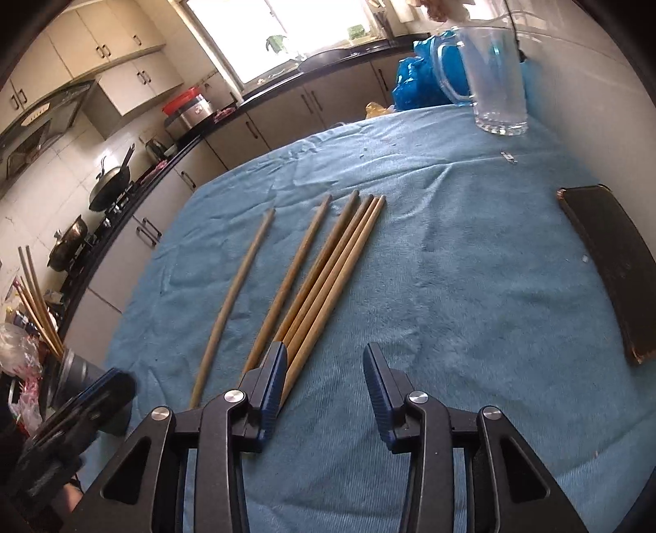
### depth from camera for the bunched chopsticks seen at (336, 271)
The distance from the camera to the bunched chopsticks seen at (336, 271) is 19.2 centimetres.

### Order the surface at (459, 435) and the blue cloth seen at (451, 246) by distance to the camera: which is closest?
The nearer to the camera, of the surface at (459, 435) and the blue cloth seen at (451, 246), is the surface at (459, 435).

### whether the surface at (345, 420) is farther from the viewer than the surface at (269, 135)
No.

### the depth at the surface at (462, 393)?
Looking through the camera, the surface at (462, 393) is about 11.1 centimetres away.

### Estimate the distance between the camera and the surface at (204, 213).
The depth of the surface at (204, 213) is 40.2 centimetres.

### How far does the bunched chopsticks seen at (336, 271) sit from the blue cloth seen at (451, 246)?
Measured point to point, the blue cloth seen at (451, 246) and the bunched chopsticks seen at (336, 271) are 9.0 centimetres apart.

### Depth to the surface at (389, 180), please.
The surface at (389, 180) has a depth from the camera of 24.0 centimetres.

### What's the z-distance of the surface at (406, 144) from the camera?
In this image, the depth of the surface at (406, 144) is roughly 27.6 centimetres.

